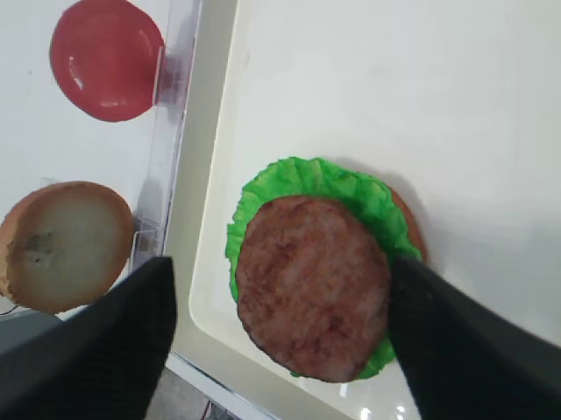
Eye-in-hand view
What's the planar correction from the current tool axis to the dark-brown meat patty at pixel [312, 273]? right by 1.5cm, then down by 3.9cm
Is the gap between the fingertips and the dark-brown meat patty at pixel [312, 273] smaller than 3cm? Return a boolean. false
